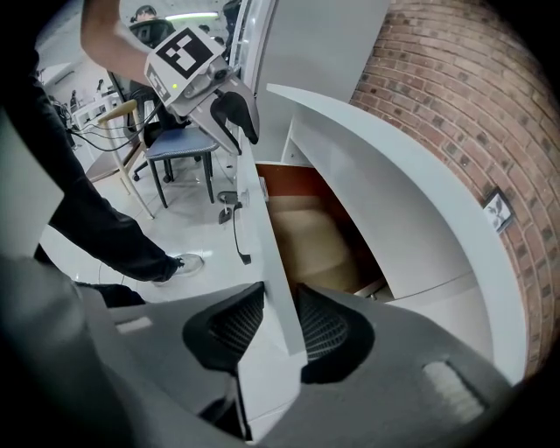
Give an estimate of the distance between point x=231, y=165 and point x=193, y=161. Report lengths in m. Approx. 0.383 m.
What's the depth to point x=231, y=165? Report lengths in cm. Approx. 118.9 cm.
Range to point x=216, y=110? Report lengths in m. Approx. 0.173 m.
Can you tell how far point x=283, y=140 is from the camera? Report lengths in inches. Approx. 24.6 in.
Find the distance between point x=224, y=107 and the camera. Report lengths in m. Approx. 0.174 m.
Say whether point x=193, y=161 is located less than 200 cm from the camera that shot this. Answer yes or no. Yes.
